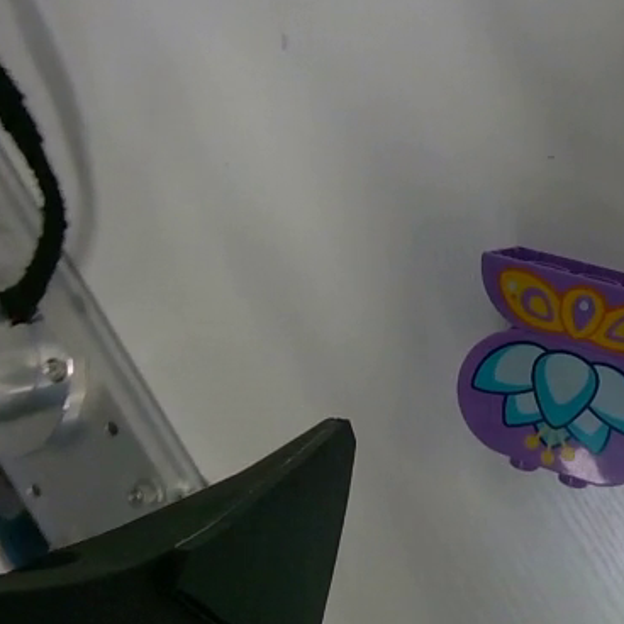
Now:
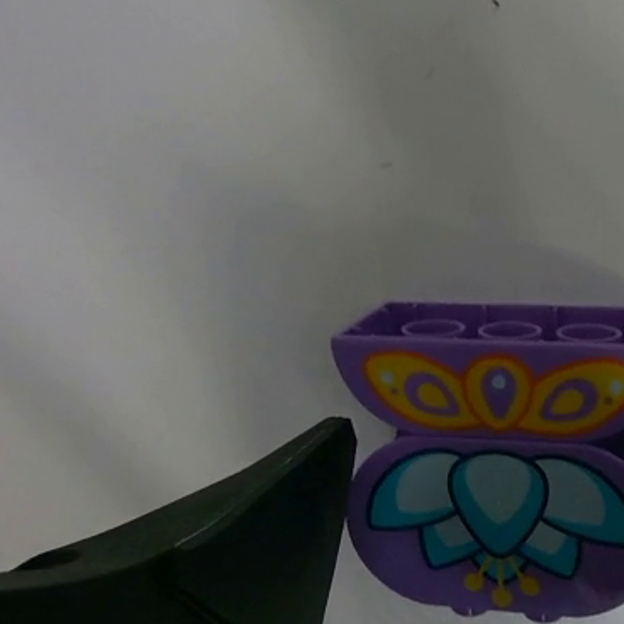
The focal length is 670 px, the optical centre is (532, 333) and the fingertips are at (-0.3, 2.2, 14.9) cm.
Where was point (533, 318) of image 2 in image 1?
[617, 277]
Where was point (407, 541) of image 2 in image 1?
[494, 403]
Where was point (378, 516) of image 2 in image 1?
[480, 380]
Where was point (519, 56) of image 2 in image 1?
out of view
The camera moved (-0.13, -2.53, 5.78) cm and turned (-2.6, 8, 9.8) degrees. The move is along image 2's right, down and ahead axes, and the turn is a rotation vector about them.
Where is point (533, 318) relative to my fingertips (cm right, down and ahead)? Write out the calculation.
In image 1: (617, 277)
Lens distortion: small
Corrected for the turn = (617, 277) rotated by (2.6, -8, -9.8) degrees = (510, 241)
Shift in y = 241 - 318 = -77 px
Pixels from centre = 241 - 333 = -92 px
Depth = (focal length × move down - pixels from centre × move ahead) / shift = (670 × (-2.53) - (-92) × 5.78) / (-77) = (-1695.1 - (-531.76)) / (-77) = -1163.34 / (-77) = 15.1 cm
Right of the camera = (x - centre x) × depth / focal length = (533 - 532) × 15.1 / 670 = 0.0 cm
Down from the camera = (y - centre y) × depth / focal length = (318 - 333) × 15.1 / 670 = -0.3 cm
From the fingertips = (right, down, depth) - fingertips = (0.0, -0.3, 15.1) - (-0.3, 2.2, 14.9) = (0.3, -2.5, 0.2) cm
Between the fingers? no
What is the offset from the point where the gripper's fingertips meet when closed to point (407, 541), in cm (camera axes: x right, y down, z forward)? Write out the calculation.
In image 1: (494, 403)
Lens distortion: small
Corrected for the turn = (494, 403) rotated by (2.6, -8, -9.8) degrees = (410, 387)
Shift in y = 387 - 541 = -154 px
Pixels from centre = 387 - 333 = 54 px
Depth = (focal length × move down - pixels from centre × move ahead) / shift = (670 × (-2.53) - 54 × 5.78) / (-154) = (-1695.1 - 312.12) / (-154) = -2007.22 / (-154) = 13.0 cm
Right of the camera = (x - centre x) × depth / focal length = (407 - 532) × 13.0 / 670 = -2.4 cm
Down from the camera = (y - centre y) × depth / focal length = (541 - 333) × 13.0 / 670 = 4.0 cm
From the fingertips = (right, down, depth) - fingertips = (-2.4, 4.0, 13.0) - (-0.3, 2.2, 14.9) = (-2.1, 1.8, -1.9) cm
Between the fingers? maybe
